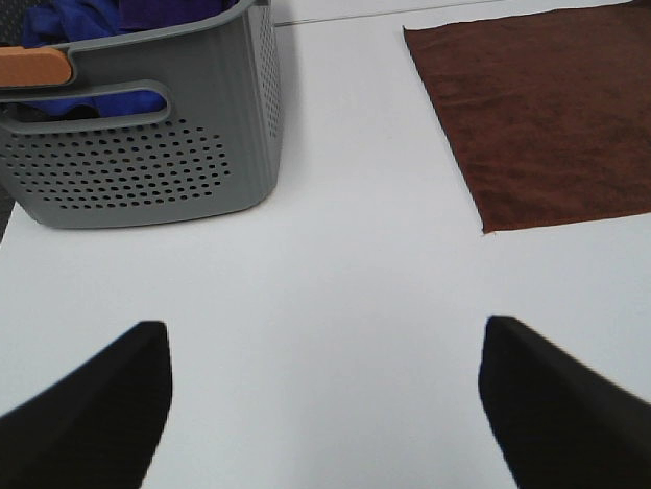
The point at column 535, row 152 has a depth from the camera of 50 centimetres.
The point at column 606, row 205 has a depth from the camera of 46 centimetres.
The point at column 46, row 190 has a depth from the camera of 42 centimetres.
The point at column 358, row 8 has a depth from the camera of 68 centimetres.
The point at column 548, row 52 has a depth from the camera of 60 centimetres.
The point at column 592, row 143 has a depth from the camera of 50 centimetres.
